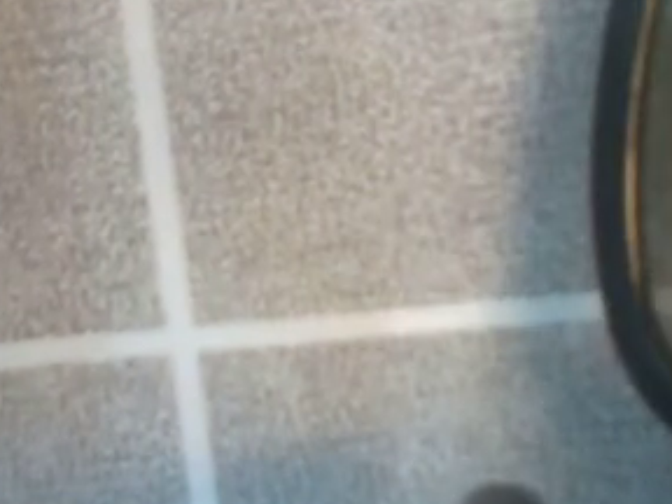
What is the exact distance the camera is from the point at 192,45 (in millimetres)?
135

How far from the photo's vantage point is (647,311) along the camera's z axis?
135 mm

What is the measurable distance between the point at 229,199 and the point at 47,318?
0.074 ft

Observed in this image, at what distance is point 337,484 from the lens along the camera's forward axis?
143 mm

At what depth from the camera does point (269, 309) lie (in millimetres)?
140

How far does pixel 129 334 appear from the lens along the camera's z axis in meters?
0.141

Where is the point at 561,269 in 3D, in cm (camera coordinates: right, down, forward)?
(2.2, 0.2, 13.8)

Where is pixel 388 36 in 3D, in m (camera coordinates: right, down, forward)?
(0.005, -0.020, 0.134)

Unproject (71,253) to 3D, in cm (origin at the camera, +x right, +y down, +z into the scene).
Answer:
(-2.7, 0.0, 14.0)

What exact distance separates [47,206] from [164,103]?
0.052 ft

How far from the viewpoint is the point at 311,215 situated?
138 mm

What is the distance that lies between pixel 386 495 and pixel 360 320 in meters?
0.019

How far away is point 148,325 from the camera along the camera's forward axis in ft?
0.462

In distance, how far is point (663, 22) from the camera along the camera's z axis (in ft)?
0.430

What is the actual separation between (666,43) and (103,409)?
0.213ft

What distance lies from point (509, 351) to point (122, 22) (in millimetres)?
49

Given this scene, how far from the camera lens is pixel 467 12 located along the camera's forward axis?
0.436ft

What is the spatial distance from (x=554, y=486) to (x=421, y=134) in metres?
0.038
